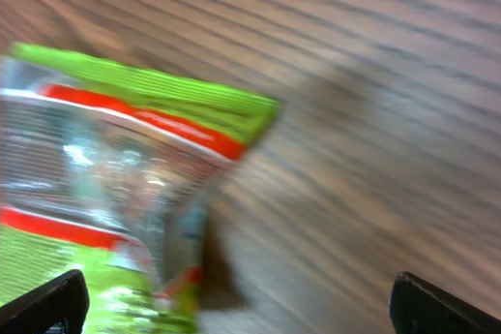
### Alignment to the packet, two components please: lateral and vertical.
Left 59 millimeters and up 21 millimeters

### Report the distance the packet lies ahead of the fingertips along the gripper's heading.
Approximately 81 millimeters

